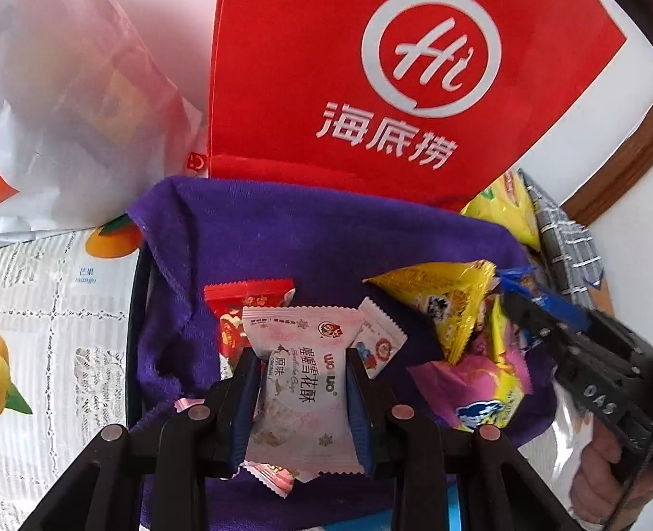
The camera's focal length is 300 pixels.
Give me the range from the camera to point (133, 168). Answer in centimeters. 15.3 centimeters
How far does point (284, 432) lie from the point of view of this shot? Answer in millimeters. 94 millimeters
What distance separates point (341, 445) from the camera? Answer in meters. 0.093 meters
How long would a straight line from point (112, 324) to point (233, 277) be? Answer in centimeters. 8.9 centimeters
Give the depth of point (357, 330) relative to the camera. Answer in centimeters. 12.2 centimeters
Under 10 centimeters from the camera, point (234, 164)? No
